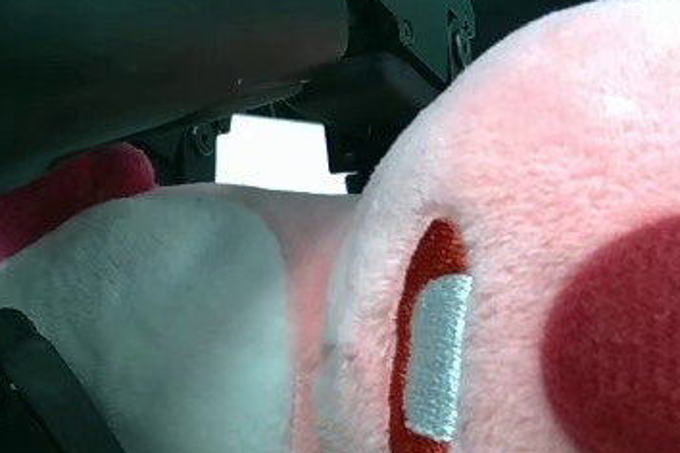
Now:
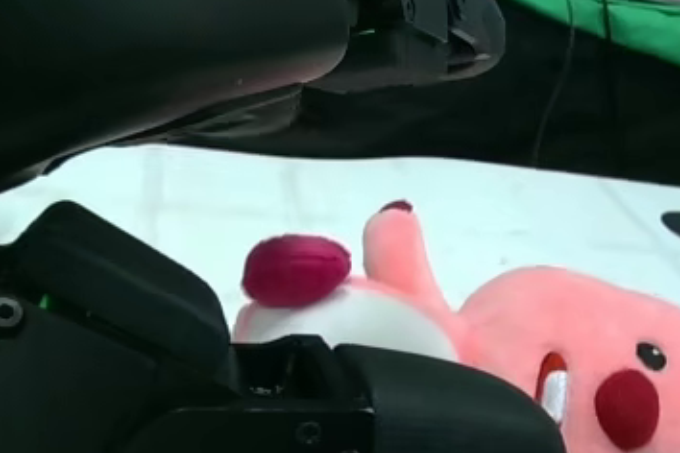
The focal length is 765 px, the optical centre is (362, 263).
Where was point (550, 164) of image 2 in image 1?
out of view
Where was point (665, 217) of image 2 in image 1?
out of view
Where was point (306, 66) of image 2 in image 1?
on the gripper
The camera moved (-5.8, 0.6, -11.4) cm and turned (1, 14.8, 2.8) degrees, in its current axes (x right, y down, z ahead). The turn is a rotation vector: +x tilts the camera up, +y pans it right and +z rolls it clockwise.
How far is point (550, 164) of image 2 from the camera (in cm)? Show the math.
In image 1: out of view, so can't triangulate
Estimated depth ≈ 90.4 cm
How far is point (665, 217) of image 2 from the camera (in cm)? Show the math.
In image 1: out of view, so can't triangulate
Estimated depth ≈ 60.9 cm
